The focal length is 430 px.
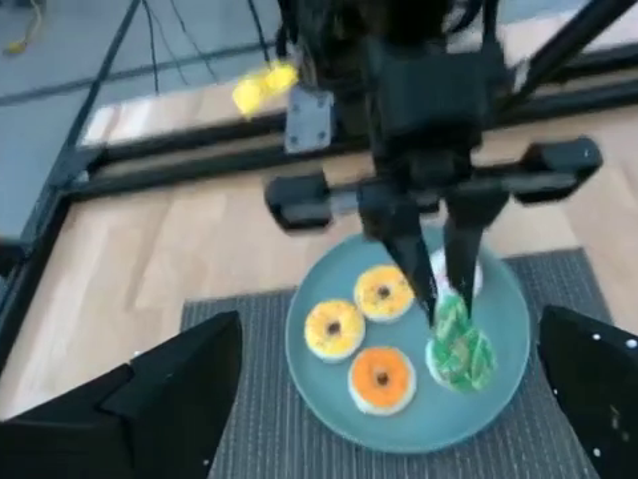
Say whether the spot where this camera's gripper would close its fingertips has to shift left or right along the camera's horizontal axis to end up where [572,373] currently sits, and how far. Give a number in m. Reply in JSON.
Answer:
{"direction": "right", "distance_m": 0.036}

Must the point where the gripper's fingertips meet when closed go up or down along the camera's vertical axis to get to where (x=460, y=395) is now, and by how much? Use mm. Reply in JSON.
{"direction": "down", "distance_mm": 89}

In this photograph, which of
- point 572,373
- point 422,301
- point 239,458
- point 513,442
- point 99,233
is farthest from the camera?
point 99,233

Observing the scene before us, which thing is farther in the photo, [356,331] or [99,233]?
[99,233]

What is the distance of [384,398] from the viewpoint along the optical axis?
0.967ft

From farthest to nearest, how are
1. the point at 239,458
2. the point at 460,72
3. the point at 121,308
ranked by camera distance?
the point at 121,308 → the point at 239,458 → the point at 460,72

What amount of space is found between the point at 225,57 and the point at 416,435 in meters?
2.257

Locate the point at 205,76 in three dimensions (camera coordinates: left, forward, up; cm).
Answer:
(55.7, 216.9, 80.3)

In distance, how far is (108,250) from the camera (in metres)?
0.472

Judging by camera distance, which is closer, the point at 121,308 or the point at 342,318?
the point at 342,318

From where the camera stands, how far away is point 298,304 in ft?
1.158

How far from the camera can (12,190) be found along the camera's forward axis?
79.92 inches

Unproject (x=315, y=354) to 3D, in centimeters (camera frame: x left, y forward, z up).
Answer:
(0.2, 33.1, -8.9)

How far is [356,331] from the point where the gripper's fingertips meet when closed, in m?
0.226

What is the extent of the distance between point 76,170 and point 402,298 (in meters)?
0.419

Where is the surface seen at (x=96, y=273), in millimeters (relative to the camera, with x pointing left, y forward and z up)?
(229, 459, -35)

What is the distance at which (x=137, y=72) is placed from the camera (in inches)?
92.51

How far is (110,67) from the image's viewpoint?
2.460 meters

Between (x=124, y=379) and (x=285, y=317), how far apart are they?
305 millimetres

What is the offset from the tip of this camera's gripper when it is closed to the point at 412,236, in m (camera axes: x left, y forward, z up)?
(-0.032, 0.115, 0.022)

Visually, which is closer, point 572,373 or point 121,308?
point 572,373

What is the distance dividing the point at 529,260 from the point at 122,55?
8.943 feet

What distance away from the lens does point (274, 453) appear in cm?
31.4

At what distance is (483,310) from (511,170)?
0.427ft

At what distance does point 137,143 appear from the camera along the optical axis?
1.738 ft

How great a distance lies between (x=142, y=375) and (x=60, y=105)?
8.986 feet

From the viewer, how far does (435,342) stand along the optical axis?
0.214 m
